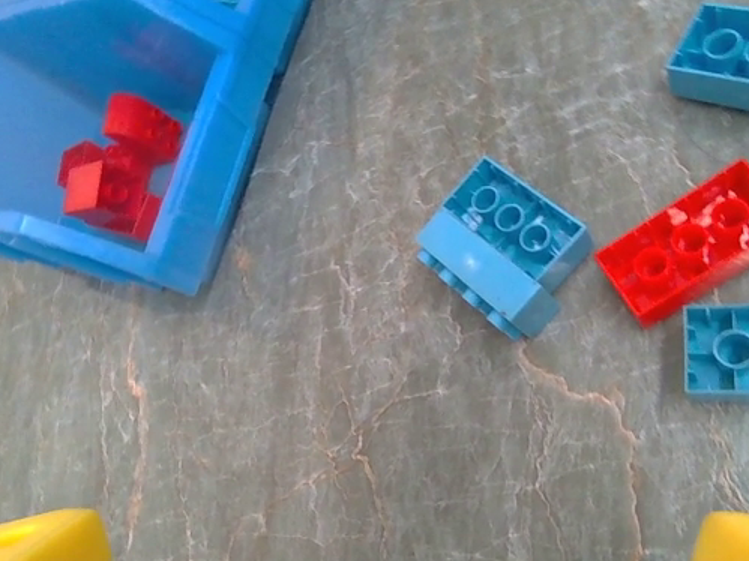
In the image, should the red brick near (697, 240) move up or down to reach the small light blue square? Answer: down
In terms of horizontal position, does the gripper sit left of the small light blue square? (Y/N) Answer: Y
Which sideways direction, as seen in the image, moves the gripper away from the red brick near (697, 240)? Answer: left
